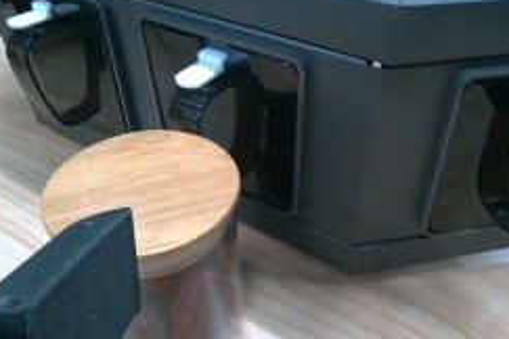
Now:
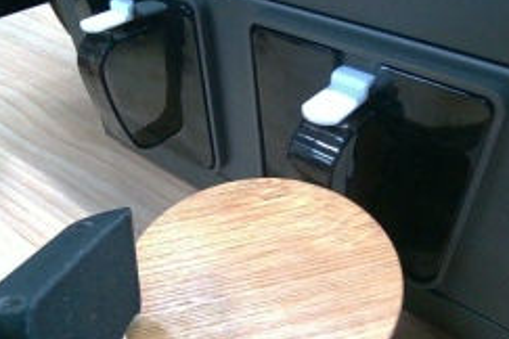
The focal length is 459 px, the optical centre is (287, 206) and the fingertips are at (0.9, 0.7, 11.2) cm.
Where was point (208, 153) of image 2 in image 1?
[122, 128]
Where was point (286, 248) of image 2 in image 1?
[162, 171]
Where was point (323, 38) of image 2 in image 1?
[191, 28]
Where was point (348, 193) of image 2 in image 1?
[213, 139]
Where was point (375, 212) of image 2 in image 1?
[238, 155]
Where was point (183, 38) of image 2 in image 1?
[94, 35]
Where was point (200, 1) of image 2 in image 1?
[103, 2]
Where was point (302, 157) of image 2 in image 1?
[179, 115]
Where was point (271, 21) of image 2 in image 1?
[155, 17]
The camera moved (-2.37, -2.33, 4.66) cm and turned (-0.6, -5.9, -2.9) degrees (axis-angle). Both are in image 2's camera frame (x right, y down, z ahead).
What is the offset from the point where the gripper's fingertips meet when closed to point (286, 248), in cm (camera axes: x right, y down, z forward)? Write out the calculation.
Same point in image 1: (162, 171)
Lens distortion: small
Corrected for the turn = (162, 171) rotated by (0.6, 5.9, 2.9) degrees = (213, 162)
Shift in y = 162 - 248 = -86 px
Pixels from centre = 162 - 206 = -44 px
Depth = (focal length * move down - pixels from centre * move ahead) / shift = (459 * (-2.33) - (-44) * 4.66) / (-86) = (-1069.47 - (-205.04)) / (-86) = -864.43 / (-86) = 10.1 cm
Right of the camera = (x - centre x) * depth / focal length = (286 - 287) * 10.1 / 459 = 0.0 cm
Down from the camera = (y - centre y) * depth / focal length = (248 - 206) * 10.1 / 459 = 0.9 cm
From the fingertips = (right, down, depth) - fingertips = (0.0, 0.9, 10.1) - (0.9, 0.7, 11.2) = (-0.9, 0.2, -1.1) cm
Between the fingers? yes
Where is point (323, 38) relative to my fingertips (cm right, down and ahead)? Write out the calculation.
Same point in image 1: (191, 28)
Lens distortion: small
Corrected for the turn = (191, 28) rotated by (0.6, 5.9, 2.9) degrees = (248, 22)
Shift in x = 248 - 323 = -75 px
Pixels from centre = 248 - 287 = -39 px
Depth = (focal length * move right - pixels from centre * move ahead) / shift = (459 * (-2.37) - (-39) * 4.66) / (-75) = (-1087.83 - (-181.74)) / (-75) = -906.09 / (-75) = 12.1 cm
Right of the camera = (x - centre x) * depth / focal length = (323 - 287) * 12.1 / 459 = 0.9 cm
Down from the camera = (y - centre y) * depth / focal length = (38 - 206) * 12.1 / 459 = -4.4 cm
From the fingertips = (right, down, depth) - fingertips = (0.9, -4.4, 12.1) - (0.9, 0.7, 11.2) = (0.0, -5.1, 0.9) cm
Between the fingers? no
